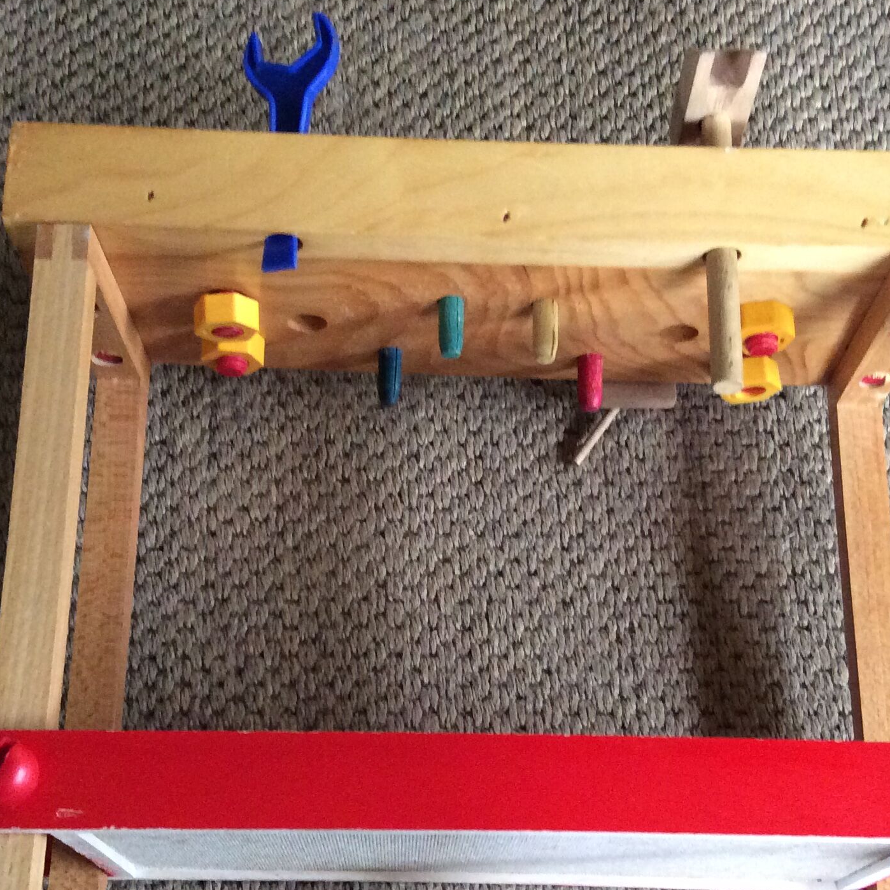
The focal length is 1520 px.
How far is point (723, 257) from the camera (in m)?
0.725
